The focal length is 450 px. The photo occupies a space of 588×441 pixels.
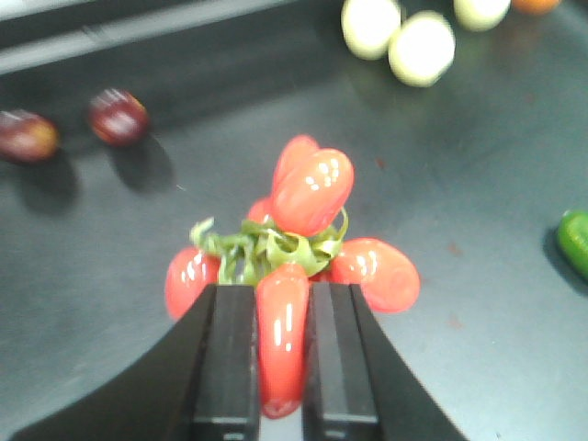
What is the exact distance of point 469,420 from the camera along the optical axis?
37.3 cm

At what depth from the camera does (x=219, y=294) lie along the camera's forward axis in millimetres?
109

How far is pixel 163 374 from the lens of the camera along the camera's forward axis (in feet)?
0.253

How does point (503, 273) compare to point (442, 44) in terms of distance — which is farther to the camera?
point (442, 44)

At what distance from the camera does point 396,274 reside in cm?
14.5

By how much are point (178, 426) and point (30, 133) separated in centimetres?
52.4

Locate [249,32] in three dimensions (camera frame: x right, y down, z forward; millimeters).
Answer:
(-46, -245, 657)

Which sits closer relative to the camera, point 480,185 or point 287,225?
point 287,225

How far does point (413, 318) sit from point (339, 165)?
32.8 cm

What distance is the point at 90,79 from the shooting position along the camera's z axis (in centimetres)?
59.8

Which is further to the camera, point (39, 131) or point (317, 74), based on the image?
point (317, 74)

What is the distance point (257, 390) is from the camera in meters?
0.086

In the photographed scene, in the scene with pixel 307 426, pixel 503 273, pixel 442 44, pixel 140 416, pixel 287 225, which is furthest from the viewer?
pixel 442 44

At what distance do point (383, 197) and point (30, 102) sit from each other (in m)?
0.457

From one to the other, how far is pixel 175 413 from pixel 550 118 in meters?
0.662

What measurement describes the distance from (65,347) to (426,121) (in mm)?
486

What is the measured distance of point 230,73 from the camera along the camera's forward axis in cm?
65.6

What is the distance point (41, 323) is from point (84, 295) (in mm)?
43

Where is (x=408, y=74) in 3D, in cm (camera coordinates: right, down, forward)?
(17.0, -17.0, 60.8)

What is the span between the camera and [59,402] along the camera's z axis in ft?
1.243

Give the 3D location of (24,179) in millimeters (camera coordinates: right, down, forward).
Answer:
(-296, -26, 529)

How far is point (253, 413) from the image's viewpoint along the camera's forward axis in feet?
0.254

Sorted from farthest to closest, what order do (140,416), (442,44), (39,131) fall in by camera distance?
(442,44)
(39,131)
(140,416)
